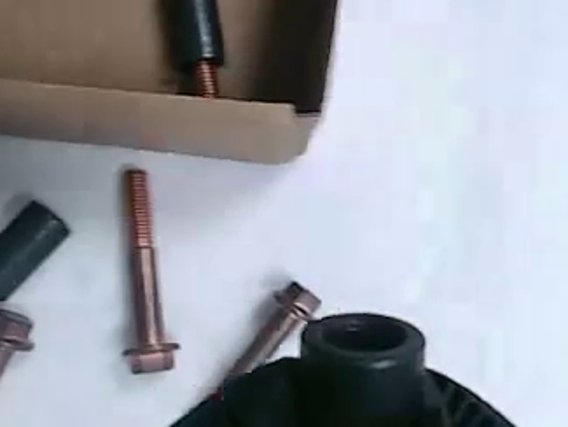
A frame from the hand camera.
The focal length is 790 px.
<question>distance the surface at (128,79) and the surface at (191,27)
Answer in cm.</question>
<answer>Somewhere around 3.2 centimetres.</answer>
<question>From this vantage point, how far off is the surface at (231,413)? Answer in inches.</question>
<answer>4.7 inches, roughly.</answer>
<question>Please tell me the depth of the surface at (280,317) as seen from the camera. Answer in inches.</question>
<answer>The depth is 11.0 inches.</answer>
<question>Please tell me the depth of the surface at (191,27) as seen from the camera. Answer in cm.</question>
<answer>I'd say 28.6 centimetres.</answer>
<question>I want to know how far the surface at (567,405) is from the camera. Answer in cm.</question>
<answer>It's roughly 28.3 centimetres from the lens.</answer>
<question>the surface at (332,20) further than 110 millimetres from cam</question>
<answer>yes</answer>
